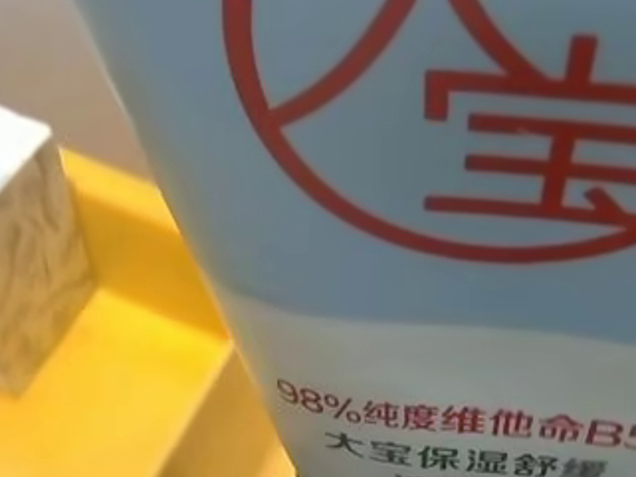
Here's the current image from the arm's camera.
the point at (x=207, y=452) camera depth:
233 mm.
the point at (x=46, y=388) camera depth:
336 mm.
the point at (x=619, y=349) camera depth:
69 mm.
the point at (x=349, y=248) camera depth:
66 mm.
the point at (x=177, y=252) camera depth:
324 mm.
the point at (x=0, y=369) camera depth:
311 mm.
